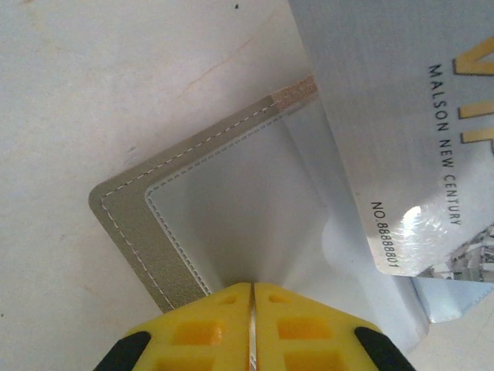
### Give the vertical distance between the gripper's pointing direction and the soft-looking card holder near (232, 209) in the hand-mounted camera view.
1. 2.5 centimetres down 2. 2.5 centimetres up
2

### Which direction and how far sideways to align the fingertips with the soft-looking card holder near (232, 209)?
0.6 centimetres to the left.

